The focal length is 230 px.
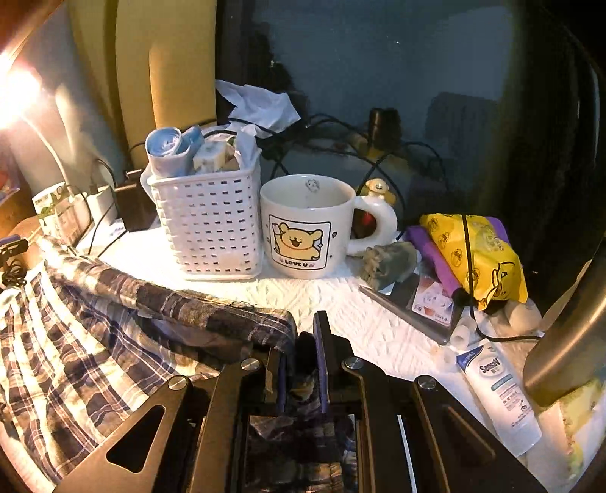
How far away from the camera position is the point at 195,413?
0.058 m

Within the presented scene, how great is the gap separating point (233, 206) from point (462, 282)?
0.760ft

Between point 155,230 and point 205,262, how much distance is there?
0.113 meters

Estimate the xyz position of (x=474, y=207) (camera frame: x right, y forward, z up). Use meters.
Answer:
(0.314, 0.333, 0.096)

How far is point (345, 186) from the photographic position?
0.245m

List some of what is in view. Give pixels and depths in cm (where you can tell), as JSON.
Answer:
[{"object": "white lotion tube", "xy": [500, 398]}, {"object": "white perforated basket", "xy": [206, 223], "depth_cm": 19.6}, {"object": "yellow printed packet", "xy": [481, 254], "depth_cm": 18.2}, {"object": "pants", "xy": [94, 341]}, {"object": "cartoon bear mug", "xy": [306, 227], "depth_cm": 20.5}]

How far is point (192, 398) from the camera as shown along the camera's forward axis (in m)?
0.062

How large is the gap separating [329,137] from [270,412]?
0.293 meters

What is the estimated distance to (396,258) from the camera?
20.7 centimetres

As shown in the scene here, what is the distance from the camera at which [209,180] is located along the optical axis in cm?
17.0

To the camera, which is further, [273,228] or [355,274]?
[355,274]

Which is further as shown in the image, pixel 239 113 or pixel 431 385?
pixel 239 113

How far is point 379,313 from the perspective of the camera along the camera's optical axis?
20.5 centimetres

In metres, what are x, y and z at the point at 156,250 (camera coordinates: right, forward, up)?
(-0.184, 0.257, 0.013)

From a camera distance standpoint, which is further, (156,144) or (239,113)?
(239,113)

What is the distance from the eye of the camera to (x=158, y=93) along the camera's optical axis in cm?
16.8

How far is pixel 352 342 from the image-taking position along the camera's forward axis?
183 mm

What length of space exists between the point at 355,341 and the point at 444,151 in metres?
0.316
